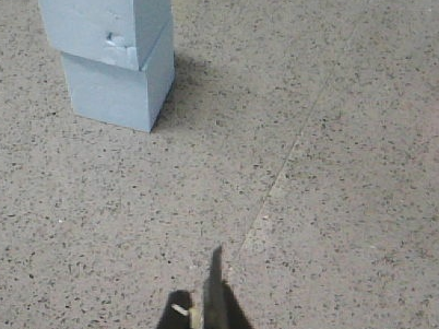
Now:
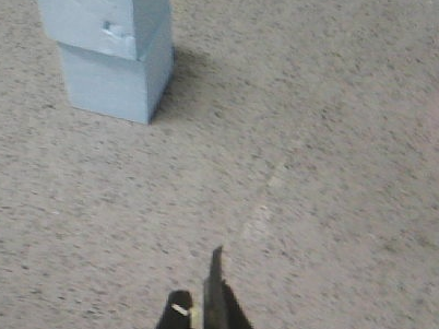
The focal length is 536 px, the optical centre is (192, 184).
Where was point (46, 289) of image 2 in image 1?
[52, 297]
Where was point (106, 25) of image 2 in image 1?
[108, 36]
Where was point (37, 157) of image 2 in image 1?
[41, 166]
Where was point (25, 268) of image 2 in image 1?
[31, 276]
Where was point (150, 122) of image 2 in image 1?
[152, 131]
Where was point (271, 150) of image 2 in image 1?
[272, 159]
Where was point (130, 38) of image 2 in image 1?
[132, 49]
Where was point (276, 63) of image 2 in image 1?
[278, 72]
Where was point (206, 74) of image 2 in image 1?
[208, 82]
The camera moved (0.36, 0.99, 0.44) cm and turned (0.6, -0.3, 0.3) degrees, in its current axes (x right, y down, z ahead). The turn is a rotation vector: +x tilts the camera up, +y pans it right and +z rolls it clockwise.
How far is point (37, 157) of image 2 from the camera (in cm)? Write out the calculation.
Match in image 1: (41, 166)
Lens distortion: small
Corrected for the turn = (41, 166) rotated by (-0.6, 0.3, -0.3) degrees = (44, 172)
Disparity in y = 172 - 157 = 15 px
Pixels from centre = 172 - 184 = -12 px
Depth = (focal length * move down - pixels from centre * move ahead) / disparity = (536 * 0.99 - (-12) * 0.44) / 15 = (530.64 - (-5.28)) / 15 = 535.92 / 15 = 35.7 cm
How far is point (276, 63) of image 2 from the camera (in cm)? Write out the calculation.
Match in image 1: (278, 72)
Lens distortion: small
Corrected for the turn = (278, 72) rotated by (-0.6, 0.3, -0.3) degrees = (280, 77)
Disparity in y = 77 - 63 = 14 px
Pixels from centre = 77 - 184 = -107 px
Depth = (focal length * move down - pixels from centre * move ahead) / disparity = (536 * 0.99 - (-107) * 0.44) / 14 = (530.64 - (-47.08)) / 14 = 577.72 / 14 = 41.3 cm
